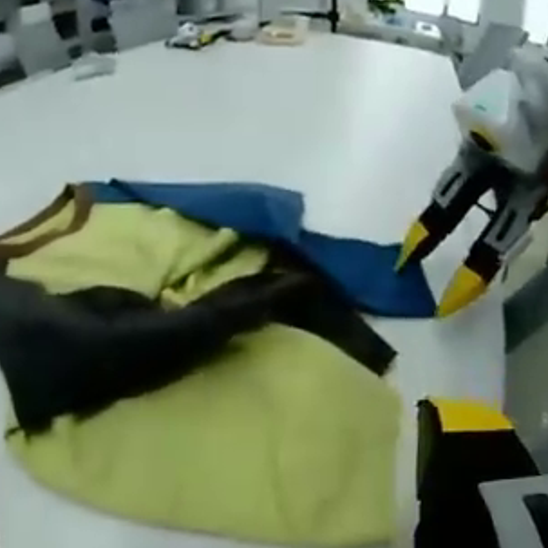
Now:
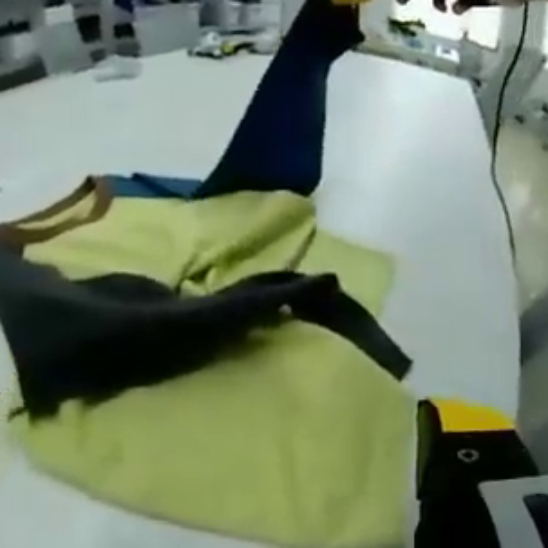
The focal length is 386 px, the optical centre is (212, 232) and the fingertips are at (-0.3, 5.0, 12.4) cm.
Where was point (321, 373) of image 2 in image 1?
[303, 376]
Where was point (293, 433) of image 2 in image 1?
[279, 437]
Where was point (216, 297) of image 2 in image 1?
[196, 305]
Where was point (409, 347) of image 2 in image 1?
[391, 343]
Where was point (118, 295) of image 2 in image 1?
[101, 308]
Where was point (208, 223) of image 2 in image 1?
[186, 228]
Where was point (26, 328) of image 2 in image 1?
[14, 345]
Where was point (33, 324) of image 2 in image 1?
[20, 341]
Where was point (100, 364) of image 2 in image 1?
[88, 378]
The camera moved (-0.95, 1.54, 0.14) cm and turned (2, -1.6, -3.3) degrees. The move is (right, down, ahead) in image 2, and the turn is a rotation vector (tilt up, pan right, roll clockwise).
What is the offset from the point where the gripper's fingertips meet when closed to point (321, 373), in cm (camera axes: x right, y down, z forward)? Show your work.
Same point in image 1: (303, 376)
Lens distortion: large, but it has little effect on this depth
Corrected for the turn = (303, 376) rotated by (-2, 1.6, 3.3) degrees = (307, 398)
Disparity in y = 398 - 373 = 25 px
Pixels from centre = 398 - 232 = 166 px
Depth = (focal length · move down - pixels from centre · move ahead) / disparity = (386 · 1.54 - 166 · 0.14) / 25 = (594.44 - 23.24) / 25 = 571.2 / 25 = 22.8 cm
Right of the camera ≈ 6.9 cm
Down from the camera ≈ 9.0 cm
Offset = (right, down, depth) - fingertips = (6.9, 9.0, 22.8) - (-0.3, 5.0, 12.4) = (7.2, 4.0, 10.4) cm
Between the fingers? no
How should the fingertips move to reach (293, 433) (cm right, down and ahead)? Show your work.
Same point in image 1: (279, 437)
Lens distortion: too large to triangulate
Depth by eye ≈ 19.8 cm
Right of the camera ≈ 4.7 cm
Down from the camera ≈ 11.6 cm
Offset = (right, down, depth) - fingertips = (4.7, 11.6, 19.8) - (-0.3, 5.0, 12.4) = (5.0, 6.6, 7.4) cm
Between the fingers? no
